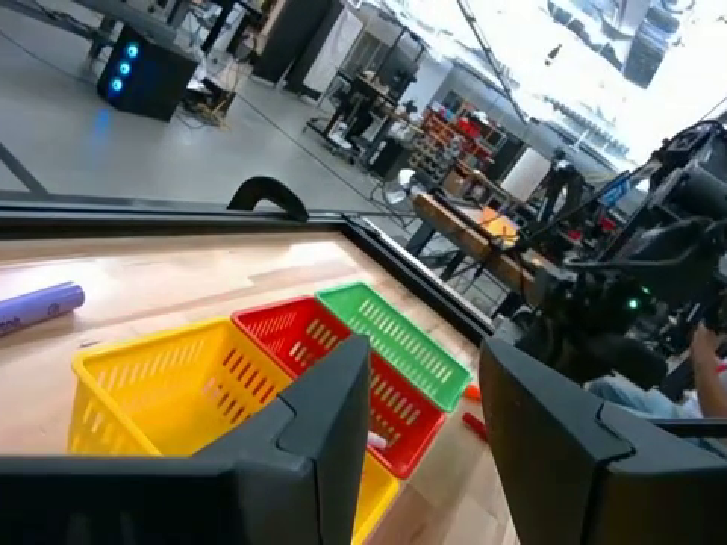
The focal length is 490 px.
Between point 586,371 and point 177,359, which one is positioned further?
point 586,371

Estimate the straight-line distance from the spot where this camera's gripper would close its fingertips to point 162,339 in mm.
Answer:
204

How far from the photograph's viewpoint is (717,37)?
3.494m

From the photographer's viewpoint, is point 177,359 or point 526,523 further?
point 177,359

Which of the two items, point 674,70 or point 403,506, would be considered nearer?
point 403,506

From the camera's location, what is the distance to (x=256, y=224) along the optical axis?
0.610 metres

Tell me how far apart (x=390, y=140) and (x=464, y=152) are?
707 mm

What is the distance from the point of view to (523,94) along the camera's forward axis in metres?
4.135

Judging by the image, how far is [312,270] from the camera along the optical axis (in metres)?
0.620

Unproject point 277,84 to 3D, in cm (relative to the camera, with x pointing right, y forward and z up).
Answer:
(-81.3, 474.0, 180.0)

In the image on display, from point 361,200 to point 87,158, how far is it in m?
2.472

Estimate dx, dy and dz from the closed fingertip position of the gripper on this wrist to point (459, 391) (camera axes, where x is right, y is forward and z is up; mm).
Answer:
(71, 328, -87)

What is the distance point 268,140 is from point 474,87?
1.984 m

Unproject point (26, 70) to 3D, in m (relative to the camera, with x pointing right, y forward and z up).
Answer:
(-1.933, 2.909, 1.162)

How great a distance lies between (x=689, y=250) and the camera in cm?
39.0

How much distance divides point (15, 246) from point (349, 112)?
14.841ft

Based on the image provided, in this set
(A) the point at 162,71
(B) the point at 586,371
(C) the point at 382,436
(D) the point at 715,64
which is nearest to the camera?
(C) the point at 382,436

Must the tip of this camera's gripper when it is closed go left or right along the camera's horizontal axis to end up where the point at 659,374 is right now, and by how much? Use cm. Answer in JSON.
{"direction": "right", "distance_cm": 24.7}

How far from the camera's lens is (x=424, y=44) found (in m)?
4.298

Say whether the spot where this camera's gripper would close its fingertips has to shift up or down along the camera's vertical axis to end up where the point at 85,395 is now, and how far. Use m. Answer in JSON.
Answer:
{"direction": "down", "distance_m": 0.034}

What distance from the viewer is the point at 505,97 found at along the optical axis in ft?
13.656

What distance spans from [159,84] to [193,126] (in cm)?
58.3

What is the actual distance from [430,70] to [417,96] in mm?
246

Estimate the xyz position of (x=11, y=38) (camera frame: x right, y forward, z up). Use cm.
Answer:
(-221.1, 319.1, 147.1)

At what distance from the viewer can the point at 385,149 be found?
4596 millimetres

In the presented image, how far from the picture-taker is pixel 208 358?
1.033 feet

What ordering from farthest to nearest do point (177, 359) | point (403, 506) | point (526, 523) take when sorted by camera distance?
1. point (403, 506)
2. point (177, 359)
3. point (526, 523)
